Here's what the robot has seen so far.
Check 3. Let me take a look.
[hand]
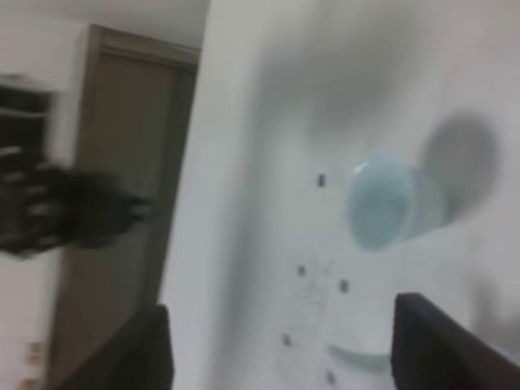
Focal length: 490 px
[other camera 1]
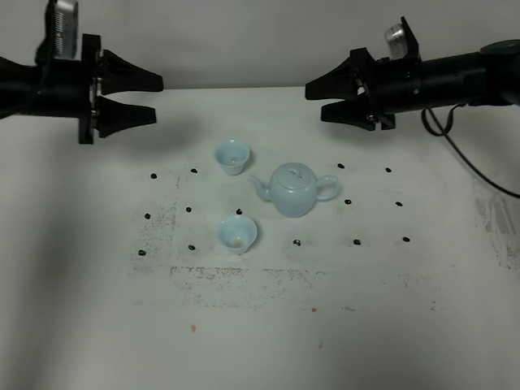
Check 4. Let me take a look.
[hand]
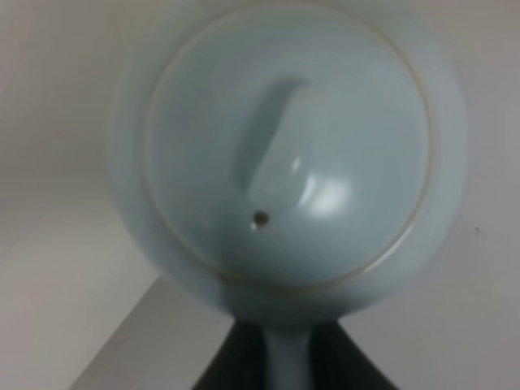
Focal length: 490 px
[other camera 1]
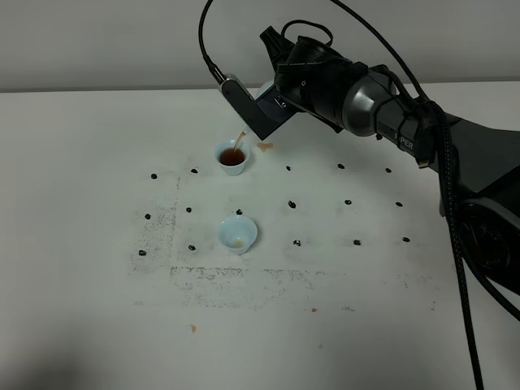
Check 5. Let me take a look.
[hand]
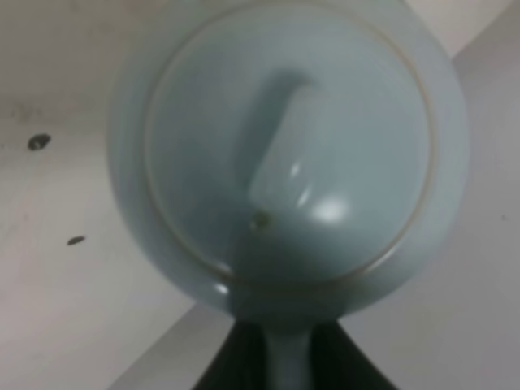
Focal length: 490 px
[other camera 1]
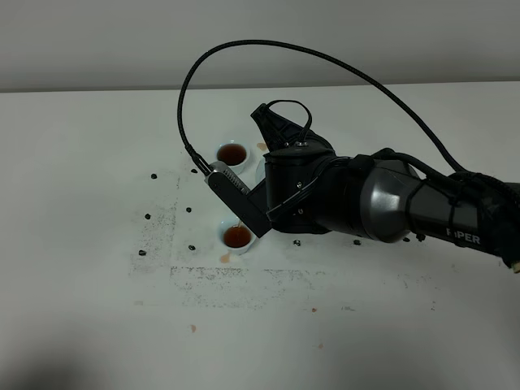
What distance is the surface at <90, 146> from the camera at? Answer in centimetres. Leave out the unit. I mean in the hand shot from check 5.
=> 24.3
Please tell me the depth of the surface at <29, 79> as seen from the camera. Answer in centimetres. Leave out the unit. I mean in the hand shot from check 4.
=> 17.6
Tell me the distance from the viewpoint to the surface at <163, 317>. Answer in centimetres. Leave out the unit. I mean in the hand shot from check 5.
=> 50.4
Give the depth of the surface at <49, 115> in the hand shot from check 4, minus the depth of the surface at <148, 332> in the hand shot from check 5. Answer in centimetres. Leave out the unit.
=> -32.1
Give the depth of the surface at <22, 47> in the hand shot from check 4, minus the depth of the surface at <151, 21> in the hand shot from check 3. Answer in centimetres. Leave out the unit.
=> -95.3
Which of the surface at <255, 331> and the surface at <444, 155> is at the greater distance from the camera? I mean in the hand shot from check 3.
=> surface at <255, 331>
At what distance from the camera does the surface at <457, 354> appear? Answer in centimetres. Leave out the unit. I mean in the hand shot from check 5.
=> 39.8
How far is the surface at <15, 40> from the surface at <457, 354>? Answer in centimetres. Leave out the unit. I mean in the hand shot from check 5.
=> 37.5
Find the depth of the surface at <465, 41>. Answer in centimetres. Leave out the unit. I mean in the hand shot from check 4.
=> 24.4
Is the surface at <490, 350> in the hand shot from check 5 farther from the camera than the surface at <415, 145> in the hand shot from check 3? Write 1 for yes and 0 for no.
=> 1
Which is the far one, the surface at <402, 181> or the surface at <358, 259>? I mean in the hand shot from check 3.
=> surface at <358, 259>
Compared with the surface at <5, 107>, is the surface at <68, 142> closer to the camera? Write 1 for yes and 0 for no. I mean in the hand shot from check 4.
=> 0
